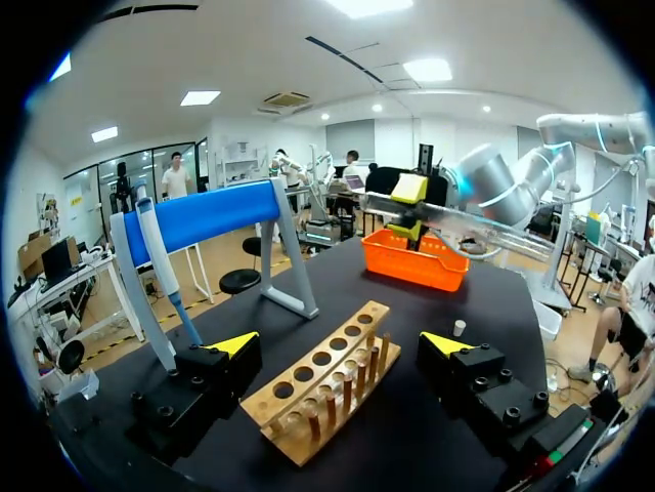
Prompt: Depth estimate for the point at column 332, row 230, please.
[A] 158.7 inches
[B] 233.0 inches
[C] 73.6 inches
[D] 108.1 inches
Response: D

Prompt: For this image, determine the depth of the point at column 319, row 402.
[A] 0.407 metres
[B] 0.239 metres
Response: B

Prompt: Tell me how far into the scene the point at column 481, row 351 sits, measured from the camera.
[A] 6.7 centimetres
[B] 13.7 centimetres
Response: A

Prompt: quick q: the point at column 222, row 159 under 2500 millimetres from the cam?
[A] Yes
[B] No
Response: B

